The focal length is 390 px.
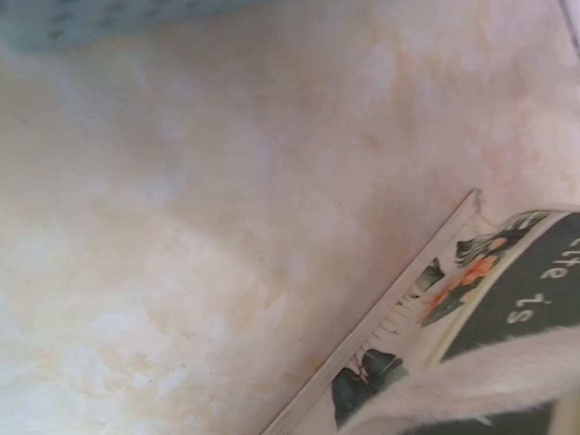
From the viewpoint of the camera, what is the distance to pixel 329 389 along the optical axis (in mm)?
221

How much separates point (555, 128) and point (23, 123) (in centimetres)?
40.3

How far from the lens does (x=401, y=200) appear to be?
250 mm

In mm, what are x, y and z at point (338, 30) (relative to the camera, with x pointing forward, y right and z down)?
(217, 28, -94)

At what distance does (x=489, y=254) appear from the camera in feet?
0.731

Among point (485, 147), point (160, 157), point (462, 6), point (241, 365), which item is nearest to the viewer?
point (160, 157)

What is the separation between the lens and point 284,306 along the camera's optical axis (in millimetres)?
209

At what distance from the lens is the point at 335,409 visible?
220 mm

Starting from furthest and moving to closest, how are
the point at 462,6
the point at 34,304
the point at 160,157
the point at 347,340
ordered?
the point at 462,6
the point at 347,340
the point at 160,157
the point at 34,304

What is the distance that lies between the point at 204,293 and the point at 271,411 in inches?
3.00

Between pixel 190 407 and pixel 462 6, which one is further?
pixel 462 6

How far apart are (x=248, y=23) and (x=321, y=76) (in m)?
0.044

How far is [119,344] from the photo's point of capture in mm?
169

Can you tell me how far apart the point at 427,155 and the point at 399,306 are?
0.322 ft

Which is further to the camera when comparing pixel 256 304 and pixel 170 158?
pixel 256 304

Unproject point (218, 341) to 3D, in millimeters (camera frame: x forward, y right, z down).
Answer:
(191, -34, 57)

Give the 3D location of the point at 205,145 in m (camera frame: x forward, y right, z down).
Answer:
(0.183, -0.037, -0.029)

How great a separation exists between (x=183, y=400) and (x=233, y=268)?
6.3 centimetres

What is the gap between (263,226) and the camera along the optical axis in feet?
0.657

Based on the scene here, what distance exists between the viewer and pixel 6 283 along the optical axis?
0.493ft

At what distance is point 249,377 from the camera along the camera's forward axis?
7.88 inches

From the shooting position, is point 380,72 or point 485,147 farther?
point 485,147

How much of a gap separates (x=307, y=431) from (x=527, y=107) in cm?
30.4
